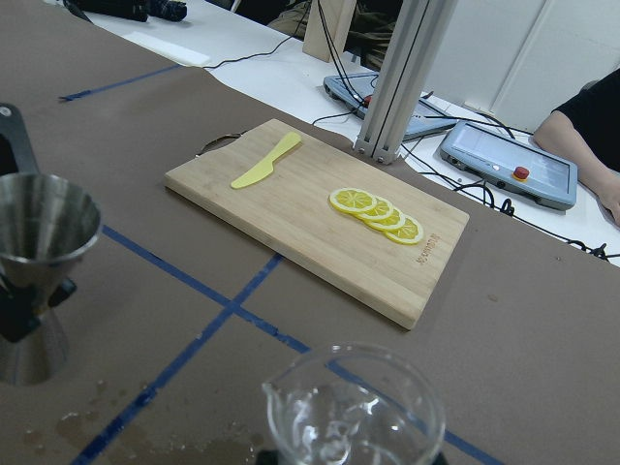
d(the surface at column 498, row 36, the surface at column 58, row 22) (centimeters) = 206
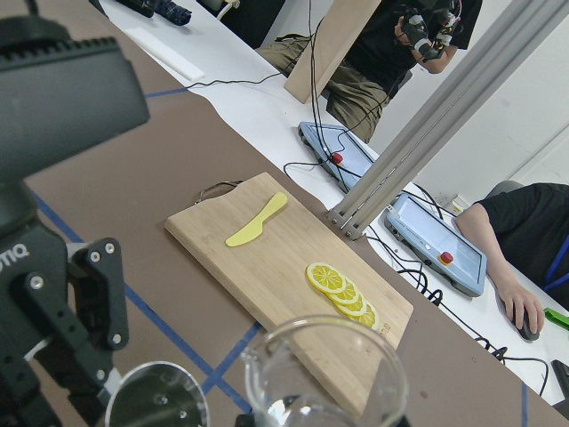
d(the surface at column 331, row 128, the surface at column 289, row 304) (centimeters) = 82
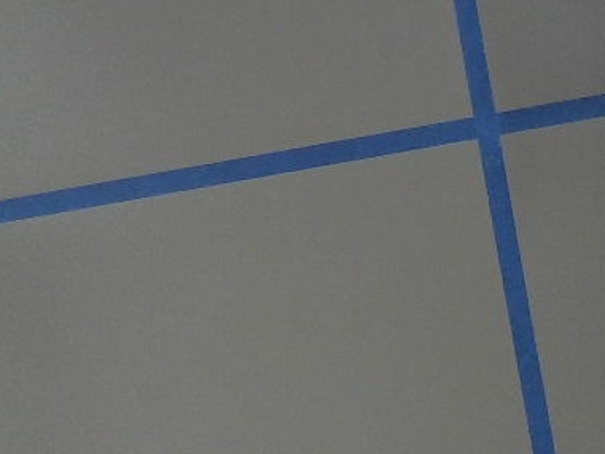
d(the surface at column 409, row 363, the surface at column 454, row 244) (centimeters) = 6
